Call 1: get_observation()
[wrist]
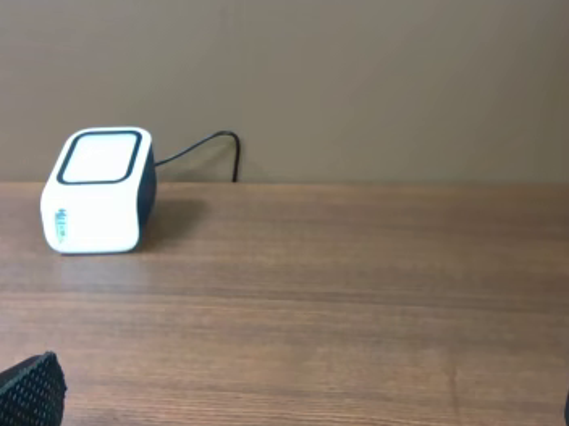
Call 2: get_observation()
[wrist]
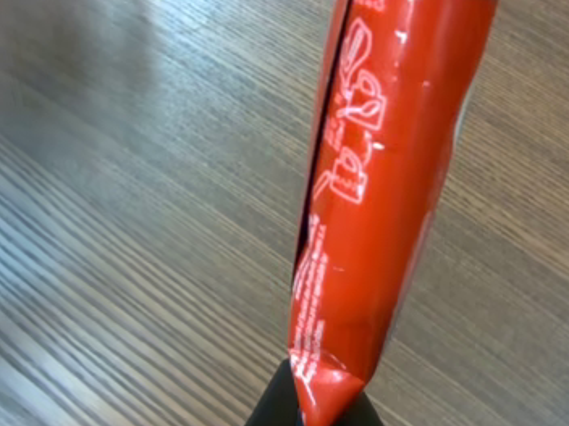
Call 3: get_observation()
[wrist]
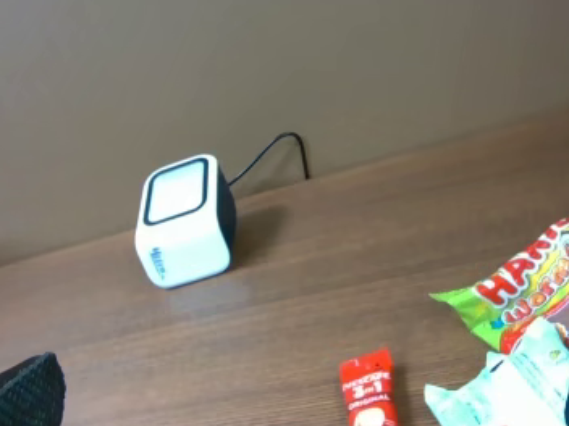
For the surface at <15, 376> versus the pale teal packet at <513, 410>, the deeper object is the pale teal packet at <513, 410>.
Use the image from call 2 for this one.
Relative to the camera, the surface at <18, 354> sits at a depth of 358 mm.
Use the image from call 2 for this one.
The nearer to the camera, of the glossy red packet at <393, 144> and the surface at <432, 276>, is the glossy red packet at <393, 144>.
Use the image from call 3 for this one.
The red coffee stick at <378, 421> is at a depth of 286 mm.
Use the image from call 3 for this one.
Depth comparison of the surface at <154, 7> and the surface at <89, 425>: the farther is the surface at <154, 7>.
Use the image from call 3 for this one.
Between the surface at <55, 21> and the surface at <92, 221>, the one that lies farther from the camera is the surface at <92, 221>.
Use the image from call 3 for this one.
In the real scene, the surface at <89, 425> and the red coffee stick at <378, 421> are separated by 237 mm, point to point.
